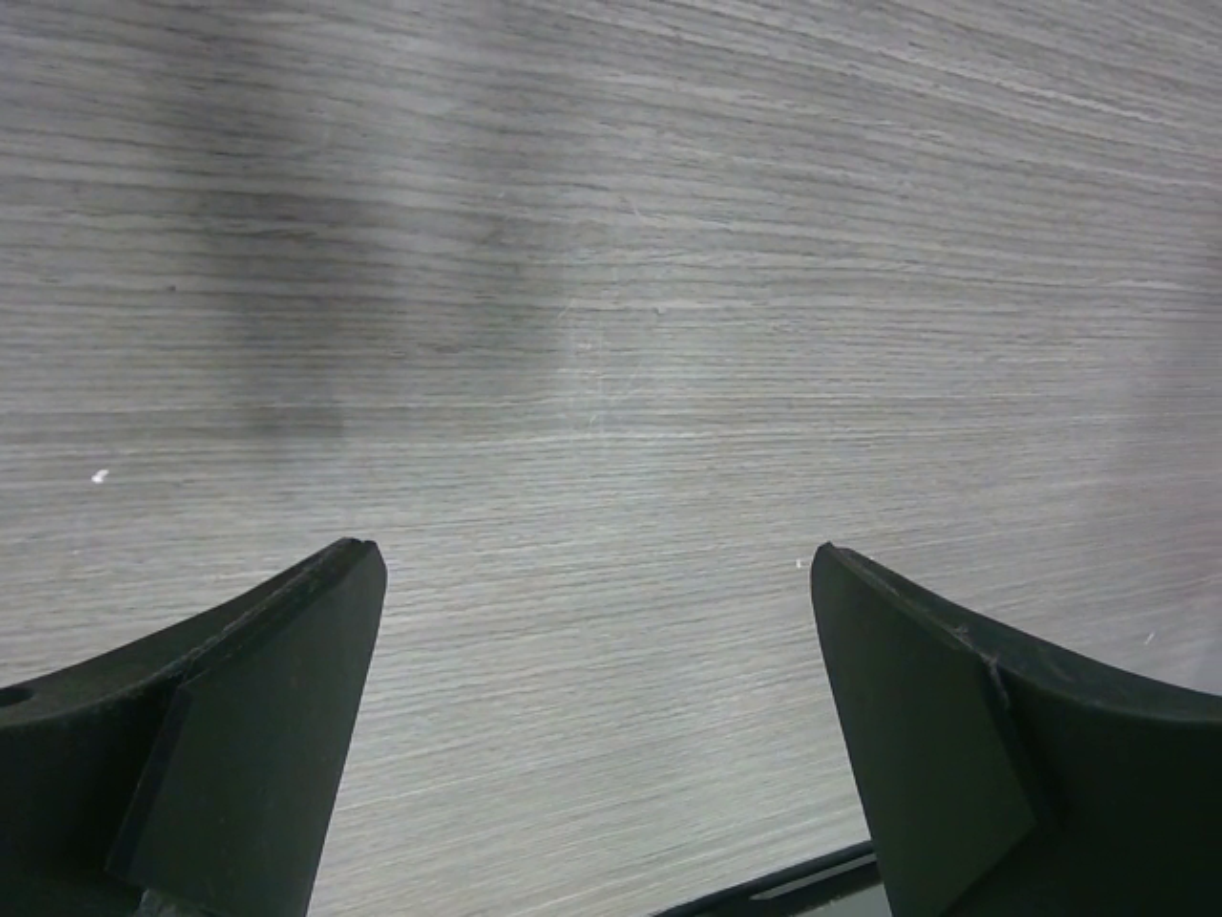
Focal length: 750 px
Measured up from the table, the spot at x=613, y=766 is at 0.0 centimetres.
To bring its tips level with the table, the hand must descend 5.4 centimetres.
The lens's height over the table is 16.8 centimetres.
